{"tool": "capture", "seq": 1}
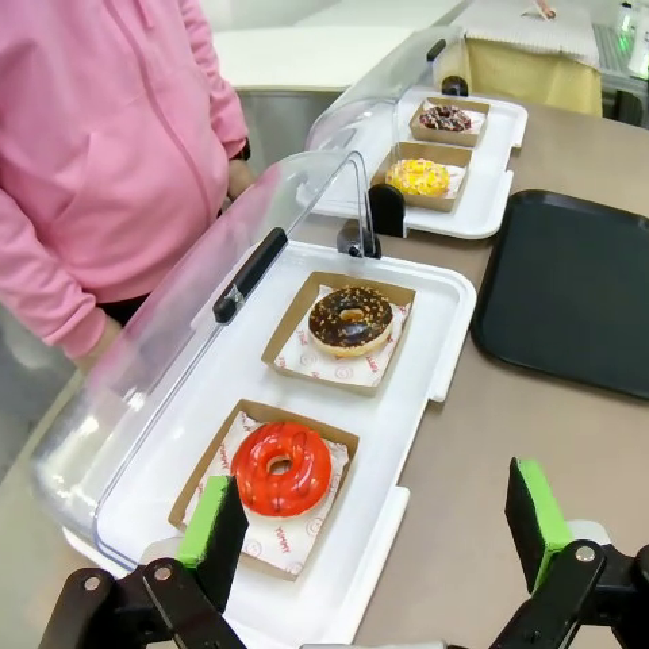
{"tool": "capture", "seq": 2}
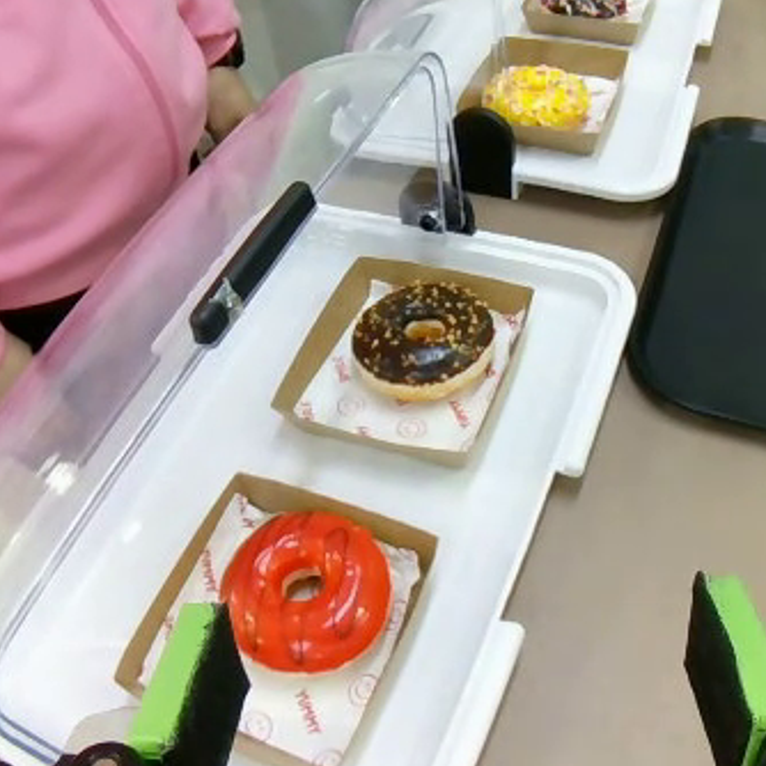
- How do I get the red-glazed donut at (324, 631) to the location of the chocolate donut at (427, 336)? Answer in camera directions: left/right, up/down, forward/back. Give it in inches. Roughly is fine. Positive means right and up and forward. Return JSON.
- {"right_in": 2, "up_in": 6, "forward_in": 5}
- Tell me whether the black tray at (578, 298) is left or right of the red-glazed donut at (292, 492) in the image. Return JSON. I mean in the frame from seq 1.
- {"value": "right"}
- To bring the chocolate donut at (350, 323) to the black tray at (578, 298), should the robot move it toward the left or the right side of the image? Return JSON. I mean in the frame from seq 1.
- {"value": "right"}
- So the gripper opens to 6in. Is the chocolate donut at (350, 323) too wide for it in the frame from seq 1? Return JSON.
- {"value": false}
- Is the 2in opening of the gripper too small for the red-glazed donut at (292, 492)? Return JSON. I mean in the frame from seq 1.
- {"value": true}
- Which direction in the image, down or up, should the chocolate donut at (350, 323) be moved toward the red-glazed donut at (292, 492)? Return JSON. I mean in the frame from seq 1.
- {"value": "down"}
